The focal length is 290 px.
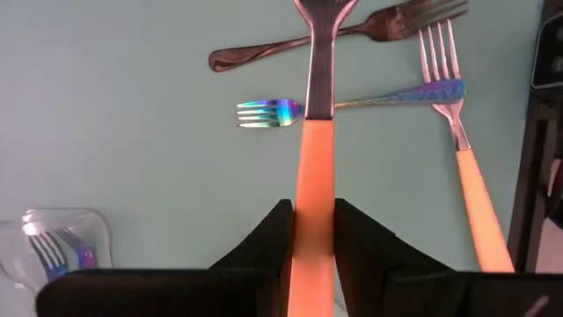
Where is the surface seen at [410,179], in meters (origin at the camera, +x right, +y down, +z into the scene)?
(0.100, 0.014, 0.226)

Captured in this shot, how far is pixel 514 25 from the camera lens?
195 mm

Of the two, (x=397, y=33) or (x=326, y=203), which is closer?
(x=326, y=203)

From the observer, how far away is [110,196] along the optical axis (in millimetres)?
320

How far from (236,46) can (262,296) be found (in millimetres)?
254

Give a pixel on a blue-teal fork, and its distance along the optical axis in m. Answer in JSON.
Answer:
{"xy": [427, 92], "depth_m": 0.215}

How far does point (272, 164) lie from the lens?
0.258m

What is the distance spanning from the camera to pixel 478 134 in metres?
0.209

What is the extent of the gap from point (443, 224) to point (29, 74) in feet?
1.548

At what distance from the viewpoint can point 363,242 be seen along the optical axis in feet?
0.231

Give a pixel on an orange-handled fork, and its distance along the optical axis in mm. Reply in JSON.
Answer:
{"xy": [314, 140], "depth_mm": 99}

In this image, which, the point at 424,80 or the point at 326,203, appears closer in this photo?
the point at 326,203

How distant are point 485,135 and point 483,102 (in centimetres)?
2.4

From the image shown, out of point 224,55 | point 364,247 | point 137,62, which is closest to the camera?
point 364,247

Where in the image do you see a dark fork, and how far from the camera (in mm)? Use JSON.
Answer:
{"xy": [384, 25], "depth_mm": 216}

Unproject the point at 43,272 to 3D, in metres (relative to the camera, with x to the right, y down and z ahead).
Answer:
(-0.308, 0.142, 0.360)

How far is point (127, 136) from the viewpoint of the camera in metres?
0.303

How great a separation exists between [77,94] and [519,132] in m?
0.422

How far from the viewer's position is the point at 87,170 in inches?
12.86

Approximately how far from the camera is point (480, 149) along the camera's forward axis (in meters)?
0.209
